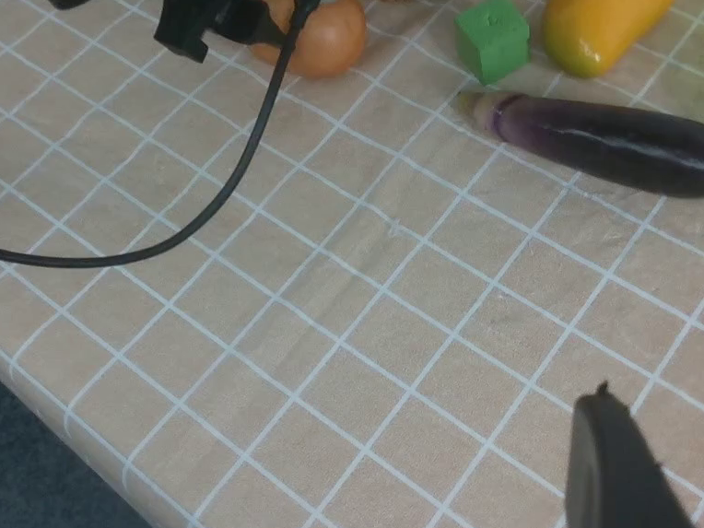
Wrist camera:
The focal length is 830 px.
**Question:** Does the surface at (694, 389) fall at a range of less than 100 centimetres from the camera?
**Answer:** Yes

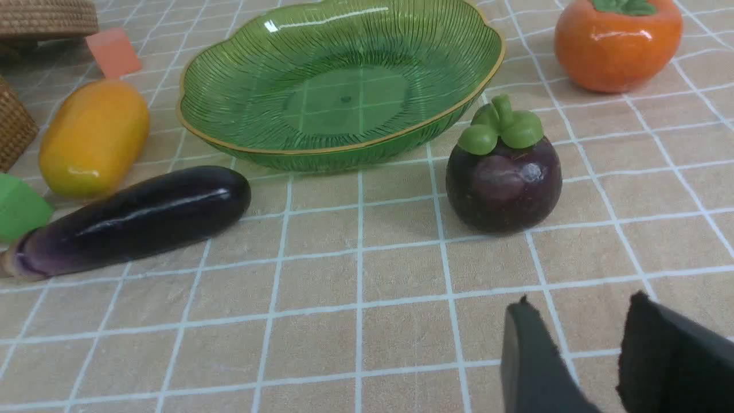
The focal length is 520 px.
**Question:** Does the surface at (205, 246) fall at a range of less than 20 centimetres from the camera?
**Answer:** No

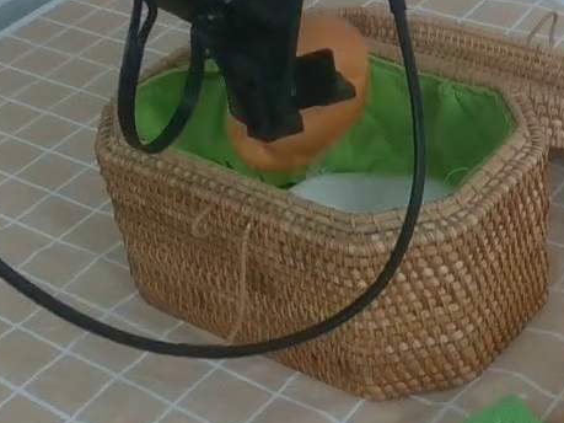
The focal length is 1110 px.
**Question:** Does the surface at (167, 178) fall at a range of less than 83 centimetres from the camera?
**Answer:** Yes

